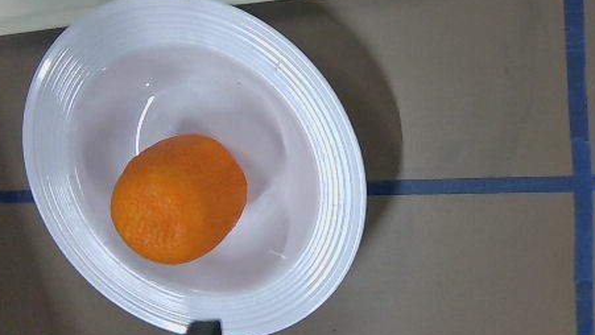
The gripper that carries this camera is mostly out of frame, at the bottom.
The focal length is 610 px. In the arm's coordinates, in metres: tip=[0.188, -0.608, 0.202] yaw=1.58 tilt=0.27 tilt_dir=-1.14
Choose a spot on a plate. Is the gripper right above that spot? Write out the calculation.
Plate: at (157, 66)
Spot straight below the gripper: (467, 134)
Offset right in the image ≈ -0.181 m
Offset up in the image ≈ 0.040 m
Image right, in the arm's axes = (cos(yaw), sin(yaw)) = (cos(1.58), sin(1.58)) = (-0.009, 1.000)
Image up, in the arm's axes = (-sin(yaw), cos(yaw)) = (-1.000, -0.009)
Move = offset right * image right + offset up * image up = -0.181 * (-0.009, 1.000) + 0.040 * (-1.000, -0.009) = (-0.038, -0.181) m
Goal = tip + move = (0.188, -0.608) + (-0.038, -0.181) = (0.150, -0.789) m
Length of the move = sqrt((-0.038)^2 + (-0.181)^2) = 0.185 m
Lined up (within 0.02 m)? 0.185 >= 0.02, so no
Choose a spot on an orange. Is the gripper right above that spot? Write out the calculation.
Orange: at (178, 201)
Spot straight below the gripper: (467, 134)
Offset right in the image ≈ -0.148 m
Offset up in the image ≈ -0.028 m
Image right, in the arm's axes = (cos(yaw), sin(yaw)) = (cos(1.58), sin(1.58)) = (-0.009, 1.000)
Image up, in the arm's axes = (-sin(yaw), cos(yaw)) = (-1.000, -0.009)
Move = offset right * image right + offset up * image up = -0.148 * (-0.009, 1.000) + (-0.028) * (-1.000, -0.009) = (0.029, -0.148) m
Goal = tip + move = (0.188, -0.608) + (0.029, -0.148) = (0.217, -0.756) m
Length of the move = sqrt(0.029^2 + (-0.148)^2) = 0.151 m
Lined up (within 0.02 m)? 0.151 >= 0.02, so no
